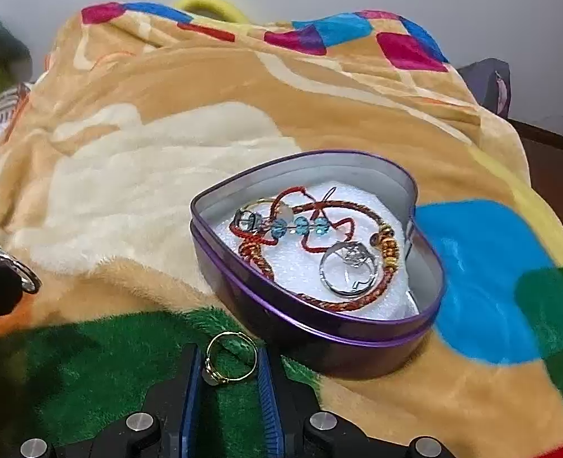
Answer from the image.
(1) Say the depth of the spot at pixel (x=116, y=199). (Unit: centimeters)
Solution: Estimated at 19.1 cm.
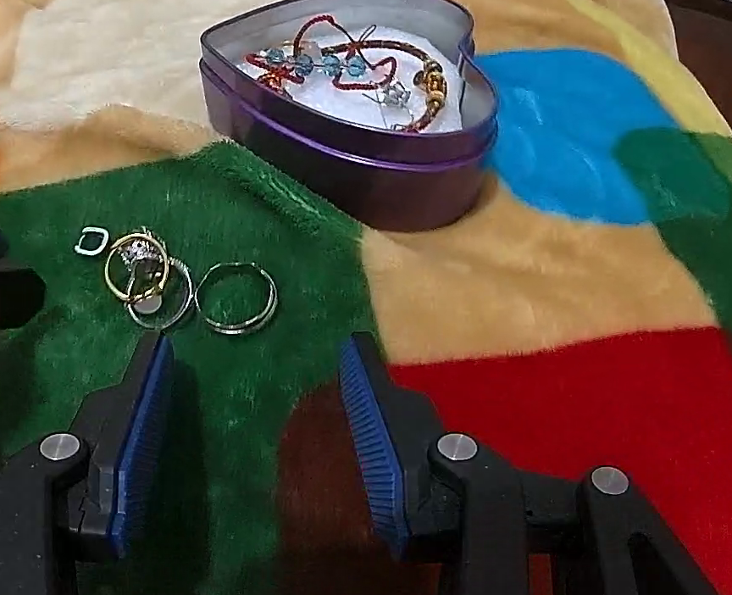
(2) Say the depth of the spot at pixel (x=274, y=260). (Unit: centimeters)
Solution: Estimated at 14.3 cm.
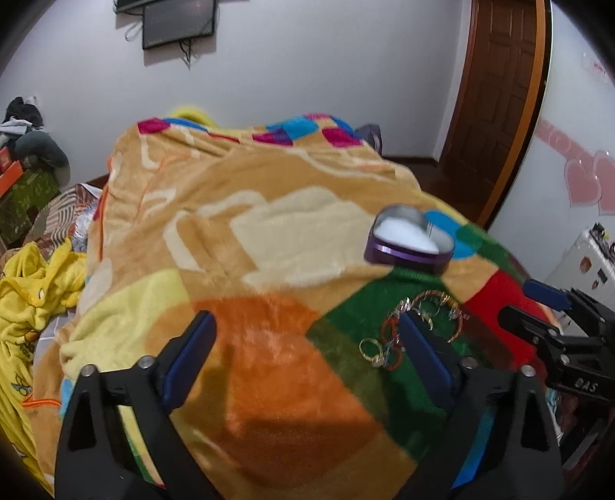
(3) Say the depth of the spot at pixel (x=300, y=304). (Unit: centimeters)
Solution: Estimated at 20.0 cm.
